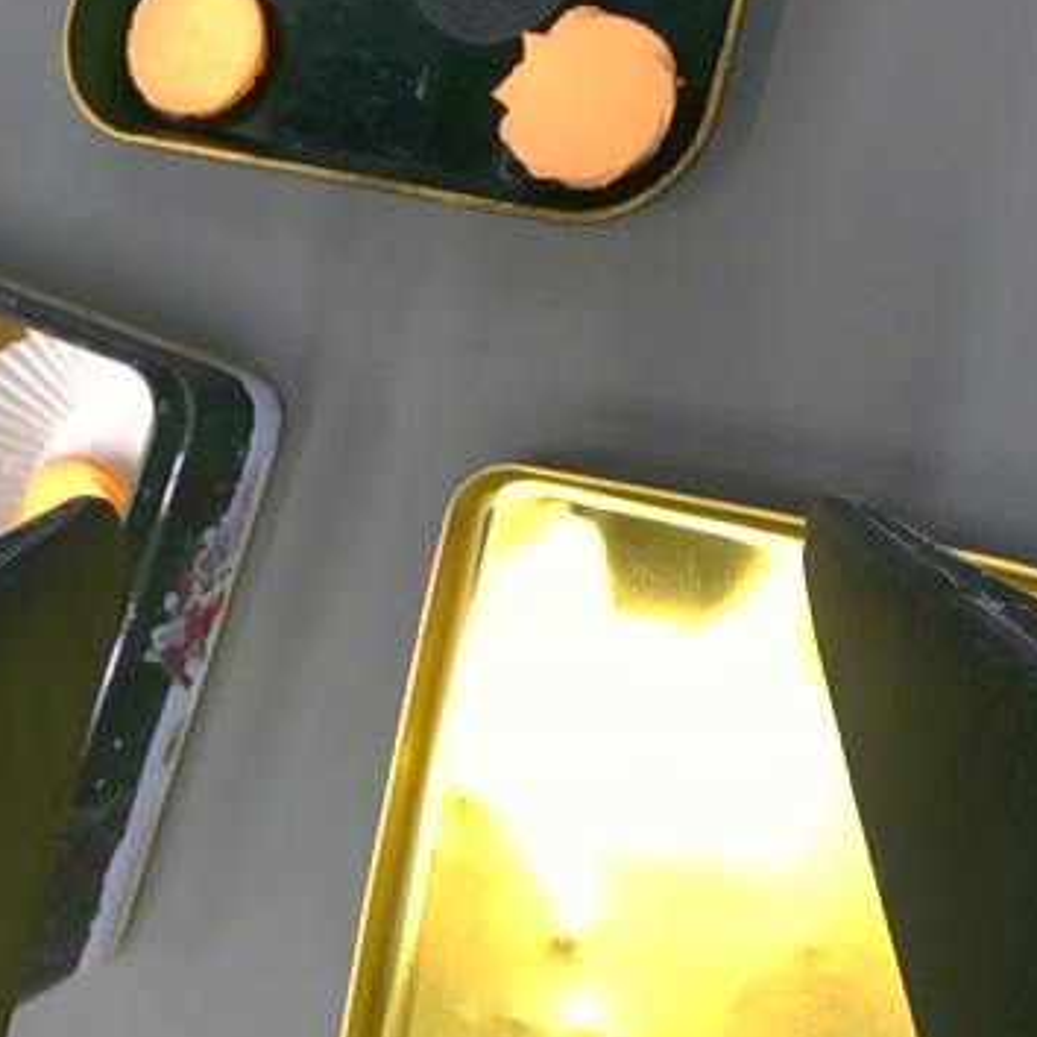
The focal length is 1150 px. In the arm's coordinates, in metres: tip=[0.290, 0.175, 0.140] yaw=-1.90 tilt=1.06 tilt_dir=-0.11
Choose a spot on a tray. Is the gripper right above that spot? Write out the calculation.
Tray: pixel (622, 868)
Going straight down, the gripper lands at: (660, 527)
Error right in the picture ≈ -0.011 m
Error up in the picture ≈ -0.078 m
Picture right, in the arm's axes = (cos(yaw), sin(yaw)) = (cos(-1.90), sin(-1.90)) = (-0.323, -0.946)
Picture up, in the arm's axes = (-sin(yaw), cos(yaw)) = (0.946, -0.323)
Move = error right · picture right + error up · picture up = -0.011 · (-0.323, -0.946) + (-0.078) · (0.946, -0.323) = (-0.070, 0.036) m
Target = tip + move = (0.290, 0.175) + (-0.070, 0.036) = (0.220, 0.211) m
Length of the move = √((-0.070)² + 0.036²) = 0.079 m
Lined up (within 0.02 m)? 0.079 ≥ 0.02, so no
